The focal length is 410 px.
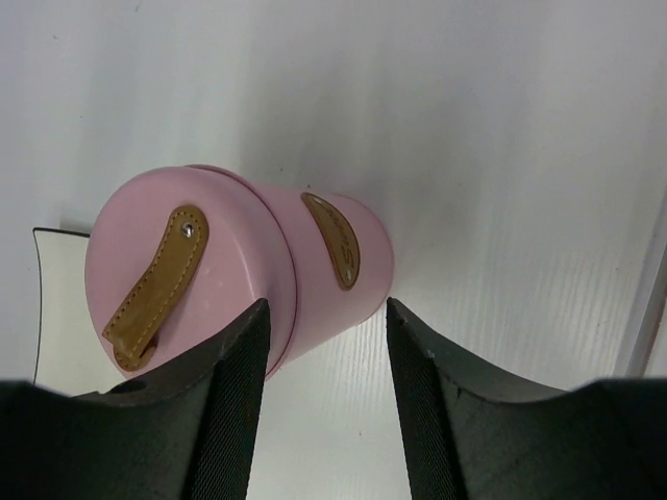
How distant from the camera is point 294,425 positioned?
33.8cm

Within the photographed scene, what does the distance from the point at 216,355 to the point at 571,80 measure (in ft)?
0.843

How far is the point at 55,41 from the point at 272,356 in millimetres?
486

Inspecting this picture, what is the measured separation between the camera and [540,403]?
0.140 feet

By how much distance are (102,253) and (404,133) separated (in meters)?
0.203

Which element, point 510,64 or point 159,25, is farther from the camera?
point 159,25

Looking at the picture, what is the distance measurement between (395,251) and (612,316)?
13.7 cm

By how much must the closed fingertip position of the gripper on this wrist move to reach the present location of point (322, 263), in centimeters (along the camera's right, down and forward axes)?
(-0.2, -1.5, 3.1)

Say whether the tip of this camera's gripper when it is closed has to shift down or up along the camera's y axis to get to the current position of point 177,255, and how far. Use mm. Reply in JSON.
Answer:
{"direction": "up", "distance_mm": 19}

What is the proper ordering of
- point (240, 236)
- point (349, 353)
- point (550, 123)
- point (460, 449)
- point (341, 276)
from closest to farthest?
point (460, 449), point (240, 236), point (341, 276), point (550, 123), point (349, 353)

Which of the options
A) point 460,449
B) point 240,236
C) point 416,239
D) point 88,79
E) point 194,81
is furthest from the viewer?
point 88,79

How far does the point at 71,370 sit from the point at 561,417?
20.81 inches

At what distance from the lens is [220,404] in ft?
0.267

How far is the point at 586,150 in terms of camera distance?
0.783ft

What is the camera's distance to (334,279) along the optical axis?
0.622 feet

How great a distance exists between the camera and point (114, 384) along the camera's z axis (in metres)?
0.422

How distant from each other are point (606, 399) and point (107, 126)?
47.8cm

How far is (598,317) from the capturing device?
0.241 metres

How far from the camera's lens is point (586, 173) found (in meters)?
0.239

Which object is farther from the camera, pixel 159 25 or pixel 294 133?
pixel 159 25

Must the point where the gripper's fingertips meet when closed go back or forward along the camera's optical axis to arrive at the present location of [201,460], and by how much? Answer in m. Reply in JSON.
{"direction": "back", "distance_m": 0.079}

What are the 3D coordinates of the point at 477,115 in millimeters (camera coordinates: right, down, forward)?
(95, -88, 263)

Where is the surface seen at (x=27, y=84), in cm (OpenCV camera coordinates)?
(-35.4, -19.4, 46.9)

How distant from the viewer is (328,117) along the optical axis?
0.309 meters

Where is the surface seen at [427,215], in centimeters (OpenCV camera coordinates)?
(6.6, -2.5, 28.1)

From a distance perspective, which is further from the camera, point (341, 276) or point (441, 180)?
point (441, 180)

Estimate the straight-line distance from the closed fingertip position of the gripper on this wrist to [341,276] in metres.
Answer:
0.048
